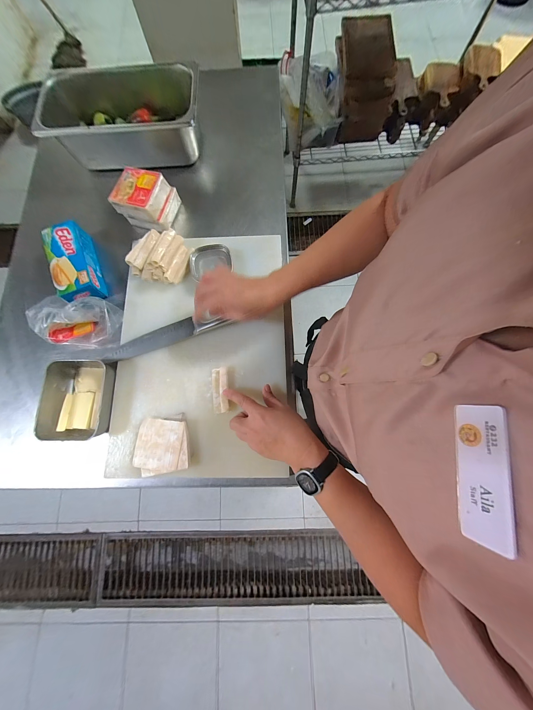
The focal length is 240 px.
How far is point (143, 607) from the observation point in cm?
109.1

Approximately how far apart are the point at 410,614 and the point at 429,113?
1973mm

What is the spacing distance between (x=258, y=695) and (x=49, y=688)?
0.931 metres

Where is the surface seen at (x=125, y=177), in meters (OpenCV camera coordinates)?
(-0.284, -0.358, 0.487)

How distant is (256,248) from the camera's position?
0.499 metres

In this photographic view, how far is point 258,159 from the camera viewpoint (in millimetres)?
579

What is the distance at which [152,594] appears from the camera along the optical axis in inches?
44.77

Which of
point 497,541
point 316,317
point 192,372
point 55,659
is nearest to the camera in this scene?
point 497,541

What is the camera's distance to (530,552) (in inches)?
4.58

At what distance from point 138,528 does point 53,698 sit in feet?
2.339

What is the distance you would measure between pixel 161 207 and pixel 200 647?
1.741 metres

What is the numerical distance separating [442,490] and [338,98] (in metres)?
1.574

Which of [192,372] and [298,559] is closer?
[192,372]

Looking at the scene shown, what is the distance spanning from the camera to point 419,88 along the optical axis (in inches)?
46.48

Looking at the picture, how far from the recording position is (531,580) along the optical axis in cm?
11.2

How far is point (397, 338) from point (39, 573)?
2.053 metres

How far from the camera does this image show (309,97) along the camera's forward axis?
1.086 meters

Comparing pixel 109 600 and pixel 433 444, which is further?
pixel 109 600

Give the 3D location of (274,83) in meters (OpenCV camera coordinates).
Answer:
(0.022, -0.723, 0.648)

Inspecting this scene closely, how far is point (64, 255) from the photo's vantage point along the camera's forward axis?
1.506 feet

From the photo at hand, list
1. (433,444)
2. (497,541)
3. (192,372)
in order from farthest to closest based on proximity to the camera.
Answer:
1. (192,372)
2. (433,444)
3. (497,541)

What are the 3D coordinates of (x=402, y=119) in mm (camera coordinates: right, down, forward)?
(702, -1223, 1259)

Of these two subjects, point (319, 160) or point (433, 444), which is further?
point (319, 160)
